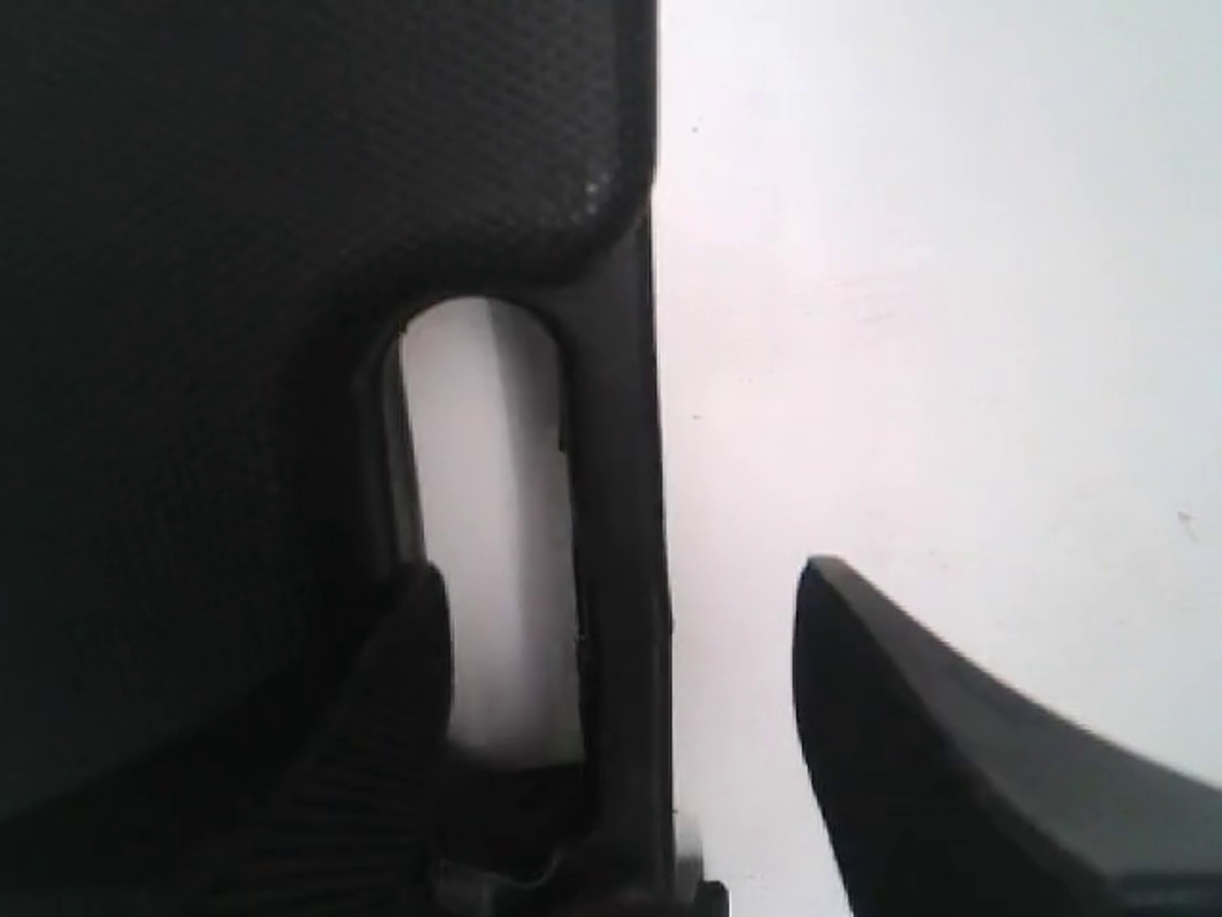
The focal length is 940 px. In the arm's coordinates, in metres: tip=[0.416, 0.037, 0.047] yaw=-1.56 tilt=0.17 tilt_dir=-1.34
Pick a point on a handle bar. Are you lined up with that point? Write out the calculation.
Handle bar: at (615, 383)
Spot straight below the gripper: (589, 588)
Error right in the picture: about 0.002 m
Error up in the picture: about 0.034 m
Picture right, in the arm's axes = (cos(yaw), sin(yaw)) = (cos(-1.56), sin(-1.56)) = (0.011, -1.000)
Picture up, in the arm's axes = (-sin(yaw), cos(yaw)) = (1.000, 0.011)
Move = error right * picture right + error up * picture up = 0.002 * (0.011, -1.000) + 0.034 * (1.000, 0.011) = (0.034, -0.002) m
Target = tip + move = (0.416, 0.037) + (0.034, -0.002) = (0.450, 0.035) m
Length of the move = sqrt(0.034^2 + (-0.002)^2) = 0.034 m
Lined up (within 0.02 m)? 0.034 >= 0.02, so no
